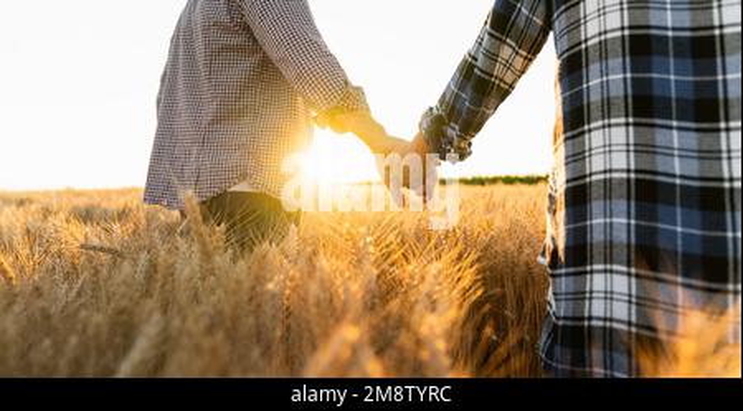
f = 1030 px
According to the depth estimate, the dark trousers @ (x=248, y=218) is 2.47 meters from the camera.
